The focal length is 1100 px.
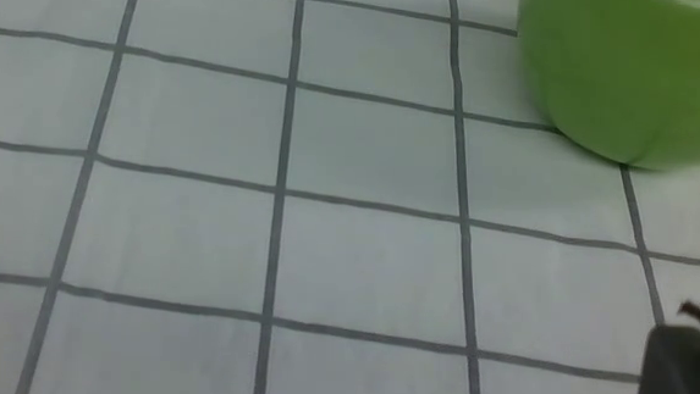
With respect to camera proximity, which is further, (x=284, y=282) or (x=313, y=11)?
(x=313, y=11)

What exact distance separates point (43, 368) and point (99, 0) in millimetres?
123

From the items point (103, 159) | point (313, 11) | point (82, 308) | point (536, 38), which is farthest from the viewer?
point (313, 11)

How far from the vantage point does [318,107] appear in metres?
0.301

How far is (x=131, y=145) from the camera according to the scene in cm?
27.6

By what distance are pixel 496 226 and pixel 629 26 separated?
60 mm

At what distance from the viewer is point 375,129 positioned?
0.301 metres

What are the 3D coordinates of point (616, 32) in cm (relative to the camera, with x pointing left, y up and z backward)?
(-6.7, 4.2, -27.9)

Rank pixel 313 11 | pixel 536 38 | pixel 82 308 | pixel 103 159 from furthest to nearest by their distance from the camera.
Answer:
pixel 313 11
pixel 536 38
pixel 103 159
pixel 82 308

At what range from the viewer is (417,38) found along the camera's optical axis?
1.090ft

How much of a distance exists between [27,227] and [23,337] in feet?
0.098

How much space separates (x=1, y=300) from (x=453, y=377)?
0.101 m

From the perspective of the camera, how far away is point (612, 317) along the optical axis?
0.903 ft

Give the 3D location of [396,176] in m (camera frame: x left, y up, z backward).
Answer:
(-0.012, 0.006, -0.290)

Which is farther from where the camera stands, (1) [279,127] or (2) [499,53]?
(2) [499,53]

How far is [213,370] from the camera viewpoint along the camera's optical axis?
238mm

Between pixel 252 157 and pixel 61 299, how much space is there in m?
0.065

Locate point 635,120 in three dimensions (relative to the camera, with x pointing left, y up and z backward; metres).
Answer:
(-0.075, 0.020, -0.292)

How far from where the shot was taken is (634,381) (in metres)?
0.264

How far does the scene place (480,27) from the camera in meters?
0.343

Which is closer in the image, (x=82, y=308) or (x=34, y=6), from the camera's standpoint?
(x=82, y=308)

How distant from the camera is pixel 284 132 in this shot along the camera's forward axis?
292 millimetres

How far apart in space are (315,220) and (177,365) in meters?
0.055
